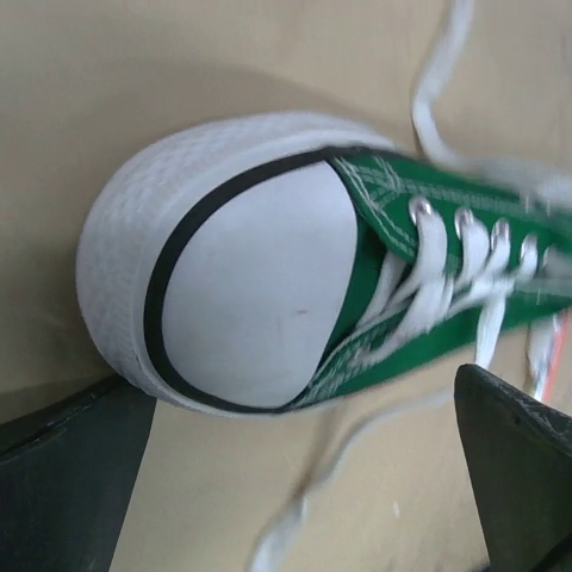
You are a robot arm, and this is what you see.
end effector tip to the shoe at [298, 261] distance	4.5 cm
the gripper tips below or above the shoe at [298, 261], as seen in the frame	below
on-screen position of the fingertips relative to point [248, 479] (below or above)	above
